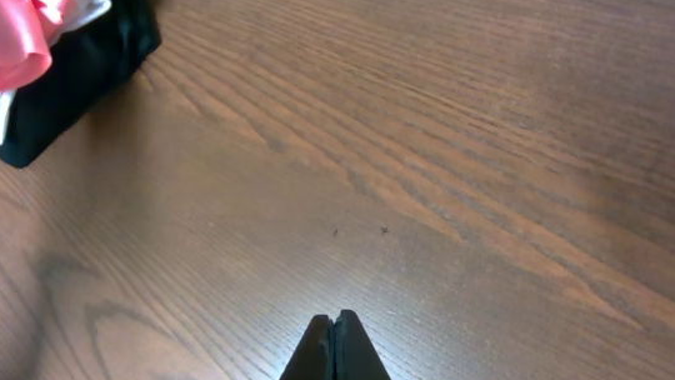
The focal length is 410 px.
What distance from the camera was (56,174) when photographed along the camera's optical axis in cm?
44.2

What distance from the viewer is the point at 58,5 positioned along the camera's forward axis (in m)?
0.36

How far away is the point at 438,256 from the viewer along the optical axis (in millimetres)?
280

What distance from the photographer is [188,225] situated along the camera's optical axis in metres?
0.36

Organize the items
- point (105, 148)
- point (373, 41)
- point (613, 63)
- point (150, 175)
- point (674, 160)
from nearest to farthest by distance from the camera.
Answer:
1. point (674, 160)
2. point (613, 63)
3. point (373, 41)
4. point (150, 175)
5. point (105, 148)

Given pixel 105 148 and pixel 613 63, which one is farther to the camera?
pixel 105 148

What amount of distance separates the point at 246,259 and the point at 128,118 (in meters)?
0.22

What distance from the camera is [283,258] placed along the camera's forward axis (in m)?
0.32

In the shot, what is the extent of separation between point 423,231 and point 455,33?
0.514ft

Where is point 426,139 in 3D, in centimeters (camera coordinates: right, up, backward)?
(6.6, 3.8, -30.3)

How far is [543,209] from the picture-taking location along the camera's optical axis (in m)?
0.26

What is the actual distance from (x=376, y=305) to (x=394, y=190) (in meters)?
0.08

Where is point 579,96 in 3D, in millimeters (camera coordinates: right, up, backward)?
(162, 63, -273)

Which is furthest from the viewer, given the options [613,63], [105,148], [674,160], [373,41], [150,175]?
[105,148]

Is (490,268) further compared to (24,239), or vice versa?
(24,239)

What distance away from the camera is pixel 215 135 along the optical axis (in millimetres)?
375

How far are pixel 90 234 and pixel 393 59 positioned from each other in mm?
338

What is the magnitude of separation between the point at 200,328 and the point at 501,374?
0.759 ft

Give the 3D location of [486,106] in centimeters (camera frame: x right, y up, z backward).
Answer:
(10.8, 6.0, -29.4)

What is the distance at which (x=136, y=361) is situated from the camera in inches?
13.67

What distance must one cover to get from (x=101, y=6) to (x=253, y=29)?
0.480 feet

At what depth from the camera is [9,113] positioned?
0.40m

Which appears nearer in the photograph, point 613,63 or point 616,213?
point 616,213
